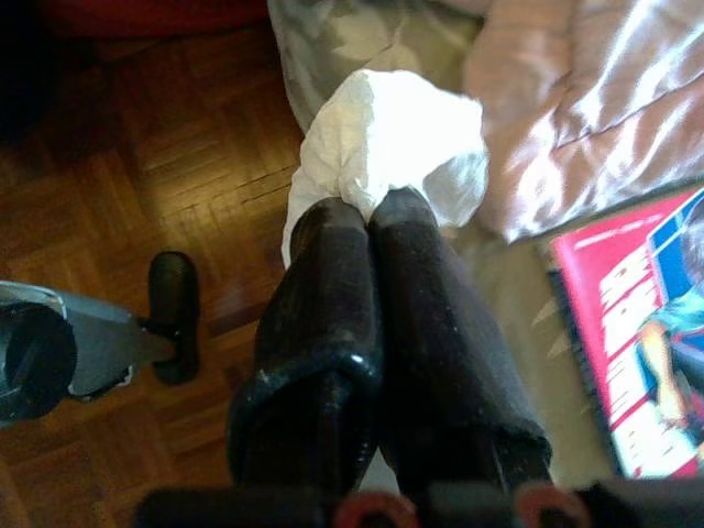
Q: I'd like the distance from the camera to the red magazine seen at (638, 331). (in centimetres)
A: About 22.0 cm
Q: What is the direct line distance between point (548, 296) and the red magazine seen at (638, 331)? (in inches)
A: About 1.8 in
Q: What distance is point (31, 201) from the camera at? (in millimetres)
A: About 653 mm
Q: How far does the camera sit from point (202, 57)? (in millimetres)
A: About 615 mm
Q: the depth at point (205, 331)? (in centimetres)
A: About 65.9 cm
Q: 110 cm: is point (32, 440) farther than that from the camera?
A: No
